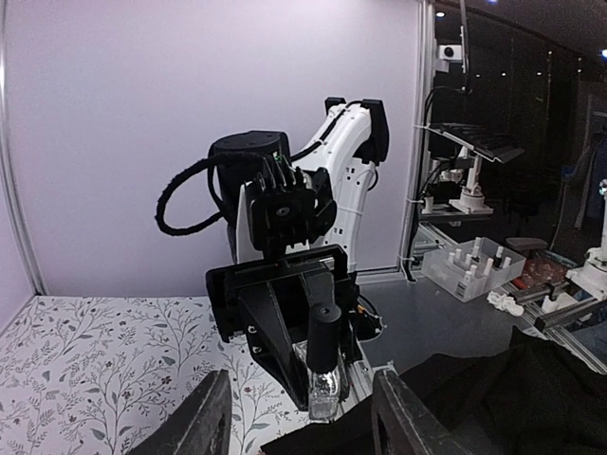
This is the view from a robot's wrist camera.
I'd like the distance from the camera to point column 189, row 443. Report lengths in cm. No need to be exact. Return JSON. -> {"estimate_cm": 6}
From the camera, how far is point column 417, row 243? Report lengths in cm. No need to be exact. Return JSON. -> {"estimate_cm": 100}
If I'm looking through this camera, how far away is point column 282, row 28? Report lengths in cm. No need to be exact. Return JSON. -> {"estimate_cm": 59}
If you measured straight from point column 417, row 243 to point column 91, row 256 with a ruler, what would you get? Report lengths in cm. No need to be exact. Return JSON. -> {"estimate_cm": 96}
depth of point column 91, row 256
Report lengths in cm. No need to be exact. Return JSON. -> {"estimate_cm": 69}
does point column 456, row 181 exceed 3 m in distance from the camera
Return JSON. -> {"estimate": false}
